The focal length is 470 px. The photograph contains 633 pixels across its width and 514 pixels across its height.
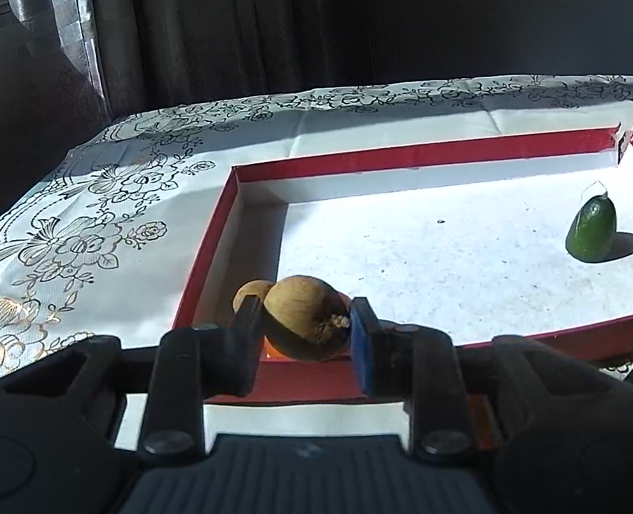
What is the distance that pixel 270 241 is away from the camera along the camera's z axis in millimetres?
317

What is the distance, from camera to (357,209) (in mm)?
334

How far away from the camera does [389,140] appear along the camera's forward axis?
434 millimetres

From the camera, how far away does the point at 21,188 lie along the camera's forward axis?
696 mm

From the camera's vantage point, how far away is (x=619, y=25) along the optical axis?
984 mm

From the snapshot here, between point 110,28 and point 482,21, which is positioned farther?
point 482,21

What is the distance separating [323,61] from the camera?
1129mm

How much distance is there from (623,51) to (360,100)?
1.00 m

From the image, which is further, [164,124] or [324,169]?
[164,124]

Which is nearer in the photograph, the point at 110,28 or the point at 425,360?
the point at 425,360

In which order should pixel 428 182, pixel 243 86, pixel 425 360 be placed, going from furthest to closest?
pixel 243 86 → pixel 428 182 → pixel 425 360

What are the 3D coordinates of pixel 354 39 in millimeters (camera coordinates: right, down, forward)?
(112, -614, 1243)

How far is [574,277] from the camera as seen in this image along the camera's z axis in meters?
0.25

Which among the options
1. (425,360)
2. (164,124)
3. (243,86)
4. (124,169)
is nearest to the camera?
(425,360)

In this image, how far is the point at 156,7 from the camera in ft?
2.05

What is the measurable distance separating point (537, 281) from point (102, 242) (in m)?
0.31

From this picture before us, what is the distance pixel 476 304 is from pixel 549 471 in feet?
0.66

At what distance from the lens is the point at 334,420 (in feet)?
0.66

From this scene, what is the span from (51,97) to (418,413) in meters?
0.77

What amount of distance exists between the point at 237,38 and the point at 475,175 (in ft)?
2.12

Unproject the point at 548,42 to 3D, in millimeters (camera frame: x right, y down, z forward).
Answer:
(644, -565, 1086)

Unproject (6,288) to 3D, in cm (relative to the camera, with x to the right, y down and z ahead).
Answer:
(-23.3, 3.1, 30.2)

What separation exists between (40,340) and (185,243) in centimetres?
12.6
